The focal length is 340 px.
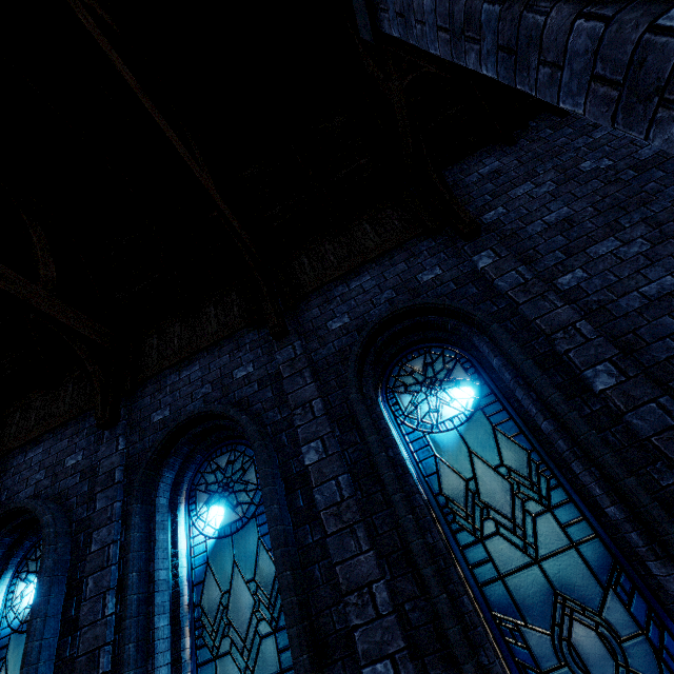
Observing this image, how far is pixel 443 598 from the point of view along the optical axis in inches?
104

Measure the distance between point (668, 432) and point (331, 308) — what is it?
380 cm

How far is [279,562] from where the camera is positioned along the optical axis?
10.4ft

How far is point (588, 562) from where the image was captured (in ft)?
9.66

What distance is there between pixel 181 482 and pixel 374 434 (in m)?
2.93

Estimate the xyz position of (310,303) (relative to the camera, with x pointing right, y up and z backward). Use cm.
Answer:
(-41, 51, -518)

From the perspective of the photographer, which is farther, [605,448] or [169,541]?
[169,541]

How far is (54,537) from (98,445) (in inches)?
48.5

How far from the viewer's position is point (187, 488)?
4676 mm

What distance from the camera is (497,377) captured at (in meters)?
3.93

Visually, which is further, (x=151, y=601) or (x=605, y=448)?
(x=151, y=601)

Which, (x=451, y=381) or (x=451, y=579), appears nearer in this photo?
(x=451, y=579)

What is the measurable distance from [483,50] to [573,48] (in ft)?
2.66

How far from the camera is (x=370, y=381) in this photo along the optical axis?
13.5 feet

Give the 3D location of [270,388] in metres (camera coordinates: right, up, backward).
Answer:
(-0.91, -0.70, -4.61)

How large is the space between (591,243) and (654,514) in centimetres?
302

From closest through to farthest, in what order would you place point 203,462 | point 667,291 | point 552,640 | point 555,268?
1. point 552,640
2. point 667,291
3. point 555,268
4. point 203,462

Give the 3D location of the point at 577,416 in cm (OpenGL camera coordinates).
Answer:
(212, -70, -296)

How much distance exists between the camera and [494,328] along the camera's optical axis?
3.66 meters

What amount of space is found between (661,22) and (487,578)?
3.94 meters

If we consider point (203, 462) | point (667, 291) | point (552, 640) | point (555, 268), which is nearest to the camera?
point (552, 640)

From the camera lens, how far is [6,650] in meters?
4.34

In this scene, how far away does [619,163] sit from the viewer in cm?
458
